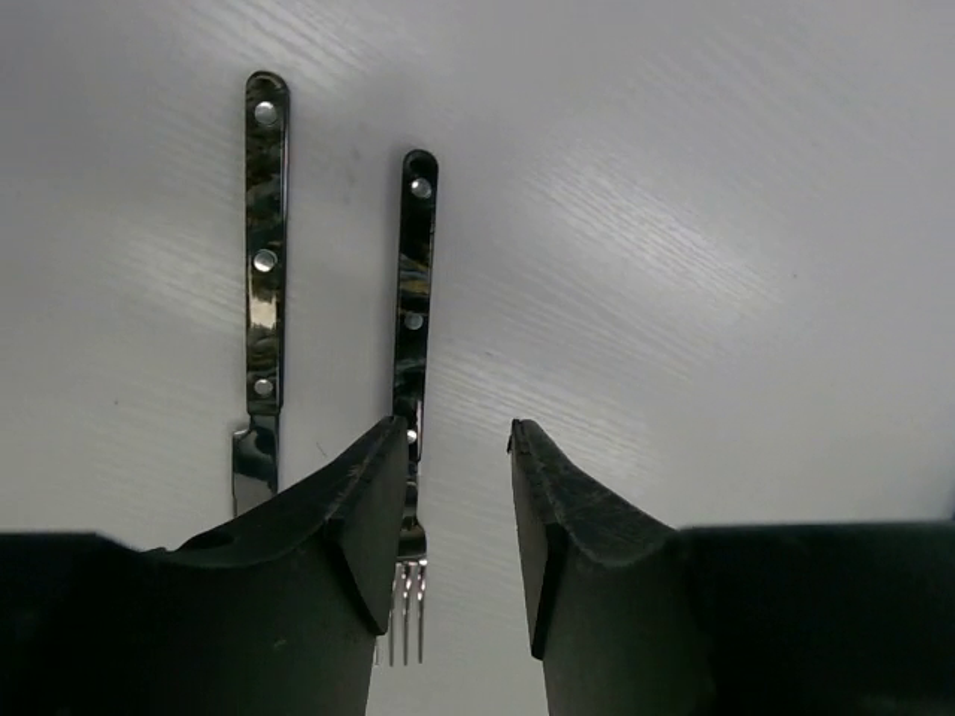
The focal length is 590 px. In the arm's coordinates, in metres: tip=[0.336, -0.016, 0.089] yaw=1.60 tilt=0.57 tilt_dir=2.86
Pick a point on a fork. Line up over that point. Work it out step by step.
Fork: pixel (420, 167)
Going straight down, the gripper lands at: (430, 346)
Error right in the picture ≈ -0.001 m
Error up in the picture ≈ 0.062 m
Picture right, in the arm's axes = (cos(yaw), sin(yaw)) = (cos(1.60), sin(1.60)) = (-0.029, 1.000)
Picture up, in the arm's axes = (-sin(yaw), cos(yaw)) = (-1.000, -0.029)
Move = error right × picture right + error up × picture up = -0.001 × (-0.029, 1.000) + 0.062 × (-1.000, -0.029) = (-0.062, -0.003) m
Goal = tip + move = (0.336, -0.016) + (-0.062, -0.003) = (0.274, -0.019) m
Distance to move = √((-0.062)² + (-0.003)²) = 0.062 m
Already lined up (within 0.02 m)? 0.062 ≥ 0.02, so no
